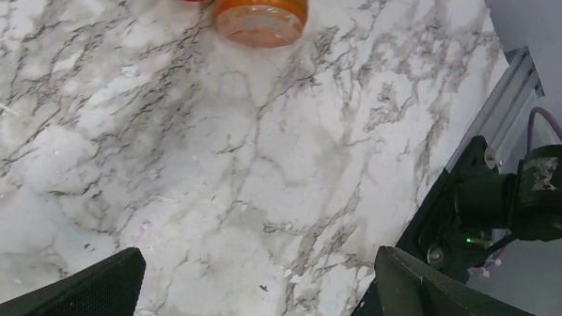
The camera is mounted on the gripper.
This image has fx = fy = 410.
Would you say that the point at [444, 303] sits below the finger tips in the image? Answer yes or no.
Yes

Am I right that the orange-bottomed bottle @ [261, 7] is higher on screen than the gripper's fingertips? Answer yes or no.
Yes

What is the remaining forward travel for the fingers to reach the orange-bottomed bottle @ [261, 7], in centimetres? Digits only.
18.2

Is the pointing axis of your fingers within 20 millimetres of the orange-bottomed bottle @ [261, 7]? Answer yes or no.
Yes

